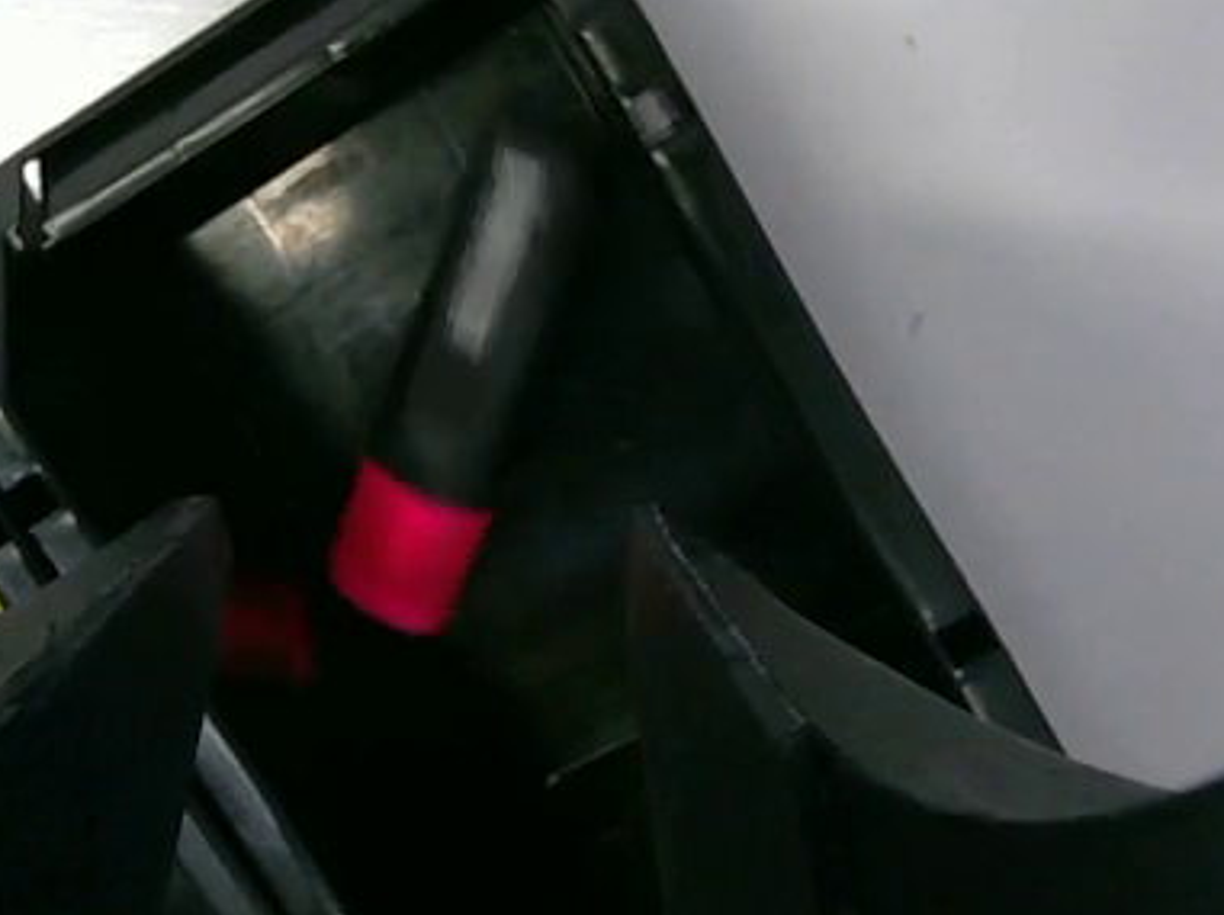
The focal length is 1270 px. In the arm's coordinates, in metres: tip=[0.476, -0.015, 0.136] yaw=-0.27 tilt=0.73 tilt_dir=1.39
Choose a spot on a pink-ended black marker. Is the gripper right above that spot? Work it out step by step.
Pink-ended black marker: pixel (416, 521)
Where the gripper would land: (478, 405)
Offset right in the picture ≈ -0.012 m
Offset up in the picture ≈ -0.023 m
Picture right, in the arm's axes = (cos(yaw), sin(yaw)) = (cos(-0.27), sin(-0.27)) = (0.964, -0.267)
Picture up, in the arm's axes = (-sin(yaw), cos(yaw)) = (0.267, 0.964)
Move = offset right × picture right + offset up × picture up = -0.012 × (0.964, -0.267) + (-0.023) × (0.267, 0.964) = (-0.018, -0.019) m
Goal = tip + move = (0.476, -0.015) + (-0.018, -0.019) = (0.458, -0.034) m
Distance to move = √((-0.018)² + (-0.019)²) = 0.026 m
Lined up (within 0.02 m)? 0.026 ≥ 0.02, so no
